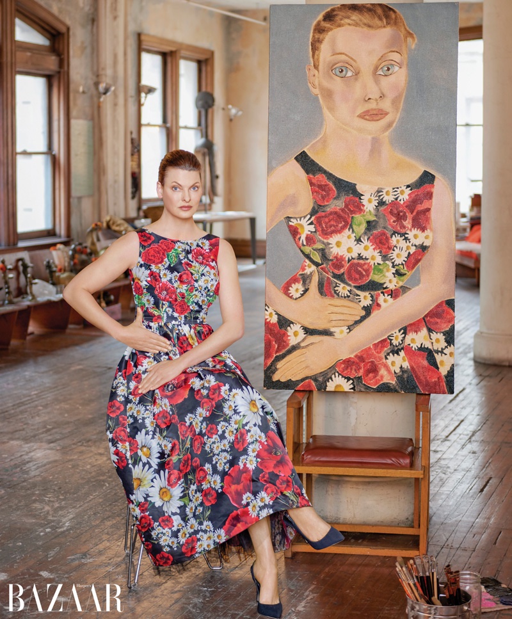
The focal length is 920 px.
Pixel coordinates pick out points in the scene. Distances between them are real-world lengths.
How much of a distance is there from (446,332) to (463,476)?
1.38 metres

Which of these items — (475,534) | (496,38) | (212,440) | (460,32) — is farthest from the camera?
(460,32)

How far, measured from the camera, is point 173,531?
308 centimetres

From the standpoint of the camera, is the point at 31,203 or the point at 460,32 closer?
the point at 31,203

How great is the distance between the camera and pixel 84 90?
10969 millimetres

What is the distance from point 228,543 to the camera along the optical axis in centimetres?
318

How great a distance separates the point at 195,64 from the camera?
48.2 ft

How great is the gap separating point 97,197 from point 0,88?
2599mm

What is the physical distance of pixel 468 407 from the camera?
246 inches

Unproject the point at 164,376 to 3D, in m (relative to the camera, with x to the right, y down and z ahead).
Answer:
(-0.31, 0.22, 3.06)

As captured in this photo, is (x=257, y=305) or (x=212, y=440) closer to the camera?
(x=212, y=440)

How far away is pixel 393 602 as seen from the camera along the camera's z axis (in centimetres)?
318

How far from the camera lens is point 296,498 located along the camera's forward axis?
3049mm

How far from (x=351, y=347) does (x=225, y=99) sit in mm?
12518

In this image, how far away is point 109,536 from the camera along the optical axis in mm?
3818

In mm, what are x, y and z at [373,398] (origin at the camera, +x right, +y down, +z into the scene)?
(497, 377, 3879)

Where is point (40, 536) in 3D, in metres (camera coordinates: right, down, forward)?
(-0.90, 0.95, 3.82)

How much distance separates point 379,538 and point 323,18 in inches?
83.0

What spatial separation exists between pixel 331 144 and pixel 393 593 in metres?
1.70

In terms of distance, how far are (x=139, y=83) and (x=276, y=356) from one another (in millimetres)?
9566

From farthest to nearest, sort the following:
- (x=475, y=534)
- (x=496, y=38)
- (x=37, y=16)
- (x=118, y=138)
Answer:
1. (x=118, y=138)
2. (x=37, y=16)
3. (x=496, y=38)
4. (x=475, y=534)

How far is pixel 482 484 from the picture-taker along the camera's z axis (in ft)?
15.0
